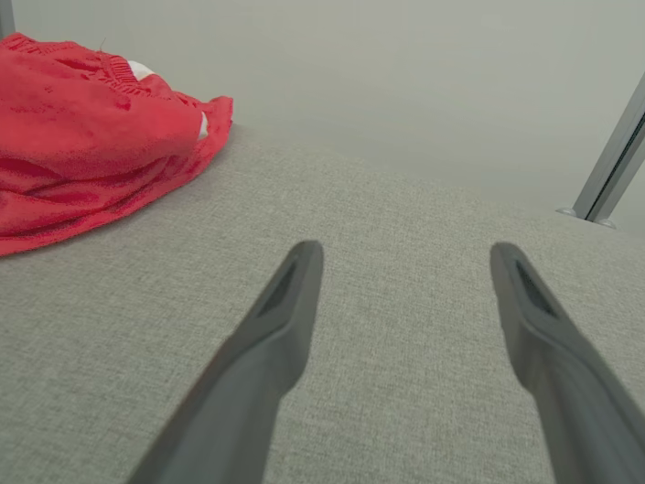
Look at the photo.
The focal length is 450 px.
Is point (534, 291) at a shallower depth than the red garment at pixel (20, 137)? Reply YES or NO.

YES

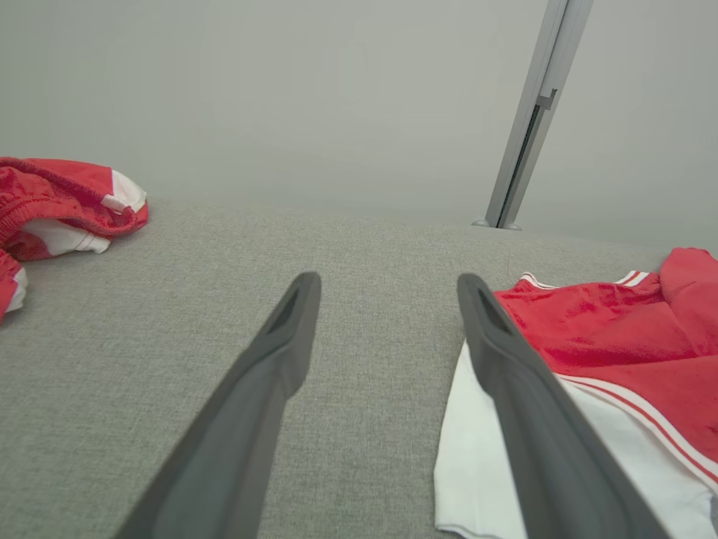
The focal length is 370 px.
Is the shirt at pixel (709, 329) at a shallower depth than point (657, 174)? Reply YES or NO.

YES

